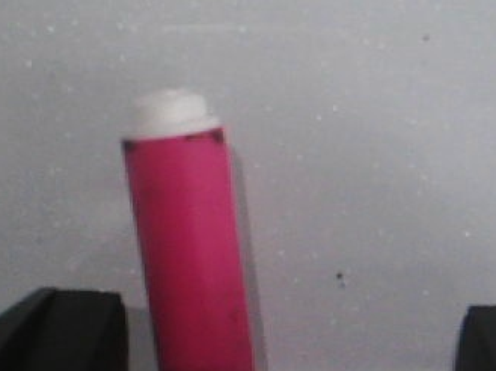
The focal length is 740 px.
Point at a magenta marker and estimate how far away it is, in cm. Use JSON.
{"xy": [178, 154], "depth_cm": 10.9}
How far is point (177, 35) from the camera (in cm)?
11.9
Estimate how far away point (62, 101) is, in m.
0.120
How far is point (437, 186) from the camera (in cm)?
12.4
